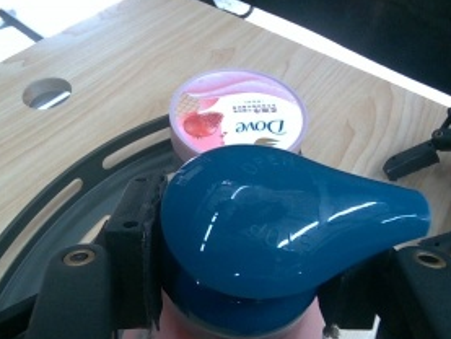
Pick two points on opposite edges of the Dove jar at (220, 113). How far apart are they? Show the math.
Real size ≈ 9.6 cm
Edges: (169, 118), (304, 106)
Size in pixels = √((304 − 169)² + (118 − 106)²) = 136 px
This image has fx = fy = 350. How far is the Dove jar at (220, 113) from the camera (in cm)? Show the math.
Distance = focal length × real size / size in pixels = 350 × 9.6 / 136 = 24.7 cm
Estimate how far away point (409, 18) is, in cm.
103.1
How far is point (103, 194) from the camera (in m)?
0.288
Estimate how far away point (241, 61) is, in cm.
40.0
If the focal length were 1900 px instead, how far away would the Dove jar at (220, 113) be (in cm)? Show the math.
Distance = focal length × real size / size in pixels = 1900 × 9.6 / 136 = 134.1 cm
